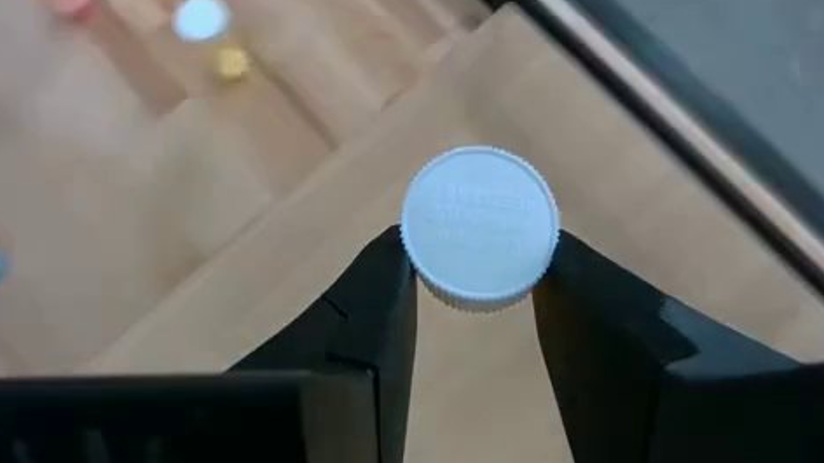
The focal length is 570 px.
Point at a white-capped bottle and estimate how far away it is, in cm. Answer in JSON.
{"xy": [480, 226], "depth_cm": 9.8}
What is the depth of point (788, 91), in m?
1.316
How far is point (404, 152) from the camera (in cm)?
20.0
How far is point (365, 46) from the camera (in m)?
0.370
